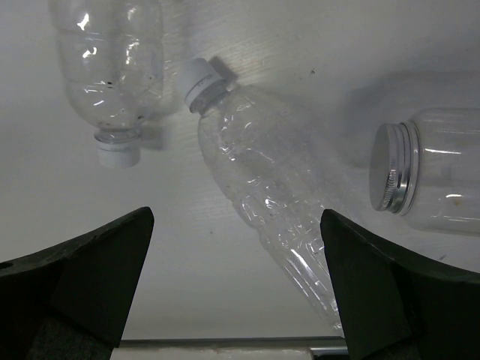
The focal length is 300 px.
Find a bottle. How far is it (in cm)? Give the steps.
Pixel: (109, 39)
Edge pixels: (64, 84), (162, 84)
Span in pixels = 162 - 64 = 98 px
Physical span ~ 6.4 cm
Distance = focal length * physical span / span in pixels = 300 * 6.4 / 98 = 19.6 cm
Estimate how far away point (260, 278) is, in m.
0.281
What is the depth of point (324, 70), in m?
0.195
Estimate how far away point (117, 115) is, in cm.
20.2
